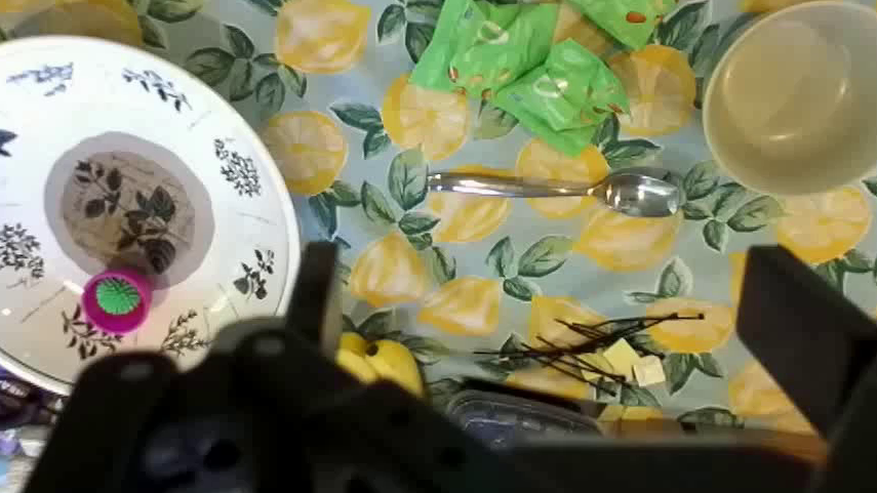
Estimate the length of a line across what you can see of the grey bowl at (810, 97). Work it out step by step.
Actual span ≈ 14.1 cm
Edges: (809, 2), (809, 194)
Span in the image = 194 - 2 = 192 px
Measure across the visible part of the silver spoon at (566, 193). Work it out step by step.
Actual span ≈ 18.7 cm
Edges: (455, 193), (680, 193)
Span in the image = 680 - 455 = 225 px
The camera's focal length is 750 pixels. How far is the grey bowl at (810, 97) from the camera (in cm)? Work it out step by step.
Distance from the camera = focal length * actual span / span in the image = 750 * 14.1 / 192 = 55.1 cm
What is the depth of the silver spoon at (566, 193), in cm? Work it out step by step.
Distance from the camera = focal length * actual span / span in the image = 750 * 18.7 / 225 = 62.3 cm
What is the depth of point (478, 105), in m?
0.614
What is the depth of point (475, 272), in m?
0.673
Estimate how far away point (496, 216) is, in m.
0.652
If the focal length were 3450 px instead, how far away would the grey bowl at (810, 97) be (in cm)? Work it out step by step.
Distance from the camera = focal length * actual span / span in the image = 3450 * 14.1 / 192 = 253.4 cm
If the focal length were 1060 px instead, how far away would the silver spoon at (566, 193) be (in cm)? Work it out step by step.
Distance from the camera = focal length * actual span / span in the image = 1060 * 18.7 / 225 = 88.1 cm
